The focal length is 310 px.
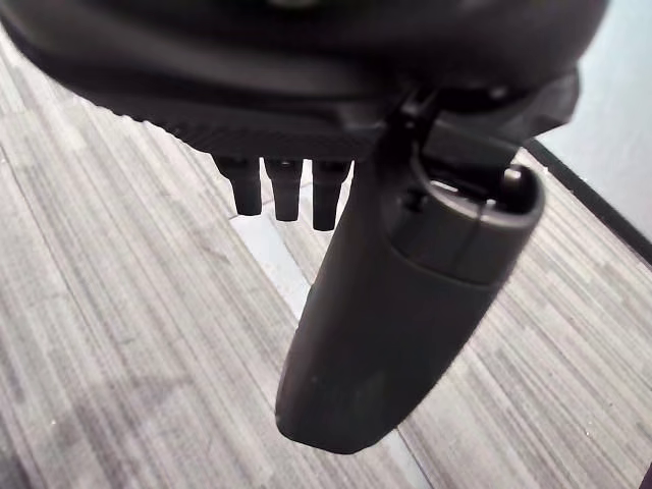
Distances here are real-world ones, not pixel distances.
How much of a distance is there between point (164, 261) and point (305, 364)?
0.62 meters

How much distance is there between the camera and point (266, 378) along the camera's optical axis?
21.78 inches

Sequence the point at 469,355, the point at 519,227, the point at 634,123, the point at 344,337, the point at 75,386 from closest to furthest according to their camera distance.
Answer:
1. the point at 519,227
2. the point at 344,337
3. the point at 75,386
4. the point at 469,355
5. the point at 634,123

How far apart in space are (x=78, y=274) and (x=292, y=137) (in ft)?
2.30

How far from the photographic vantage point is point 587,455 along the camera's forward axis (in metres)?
0.63

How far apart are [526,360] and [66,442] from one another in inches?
34.03

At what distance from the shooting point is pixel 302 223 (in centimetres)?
73.9

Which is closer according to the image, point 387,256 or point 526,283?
point 387,256

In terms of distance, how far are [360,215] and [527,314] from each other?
0.84 m

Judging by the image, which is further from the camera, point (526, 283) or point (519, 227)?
point (526, 283)

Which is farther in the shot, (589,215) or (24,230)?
(589,215)

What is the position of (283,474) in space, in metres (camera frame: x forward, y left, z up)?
(0.494, 0.068, -0.349)

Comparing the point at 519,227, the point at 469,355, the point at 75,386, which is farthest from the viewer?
the point at 469,355

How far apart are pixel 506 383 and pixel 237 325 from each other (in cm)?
57.2

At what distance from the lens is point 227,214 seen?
718mm

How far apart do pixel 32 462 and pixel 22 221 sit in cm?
43.7

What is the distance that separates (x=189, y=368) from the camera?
21.22 inches

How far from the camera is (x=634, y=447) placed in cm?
66.2

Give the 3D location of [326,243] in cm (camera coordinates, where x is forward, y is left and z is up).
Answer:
(72.7, -0.1, 2.7)

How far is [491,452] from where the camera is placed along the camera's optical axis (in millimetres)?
582

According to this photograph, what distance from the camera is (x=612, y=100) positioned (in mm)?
980

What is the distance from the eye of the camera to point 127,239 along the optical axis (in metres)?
0.64

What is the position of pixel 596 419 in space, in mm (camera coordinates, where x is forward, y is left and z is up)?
(671, -592, -359)
